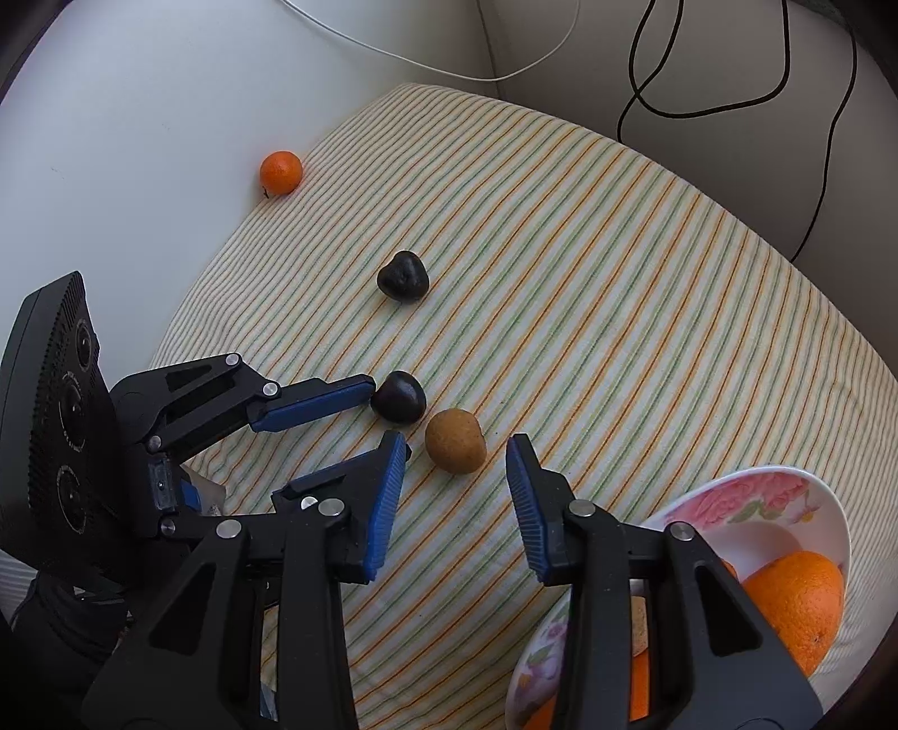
> How far away does the tan round fruit @ <453, 437> sit from the point where this was shot, in meters?
0.131 m
> What is the distance between the camera and the striped cloth @ <600, 310>, in meters?
0.149 m
> Distance from the striped cloth @ <600, 310> to the tan round fruit @ <453, 437>, in meters?
0.087 m
> Hey, how wide's the tan round fruit @ <453, 437>, in meters?
0.023 m
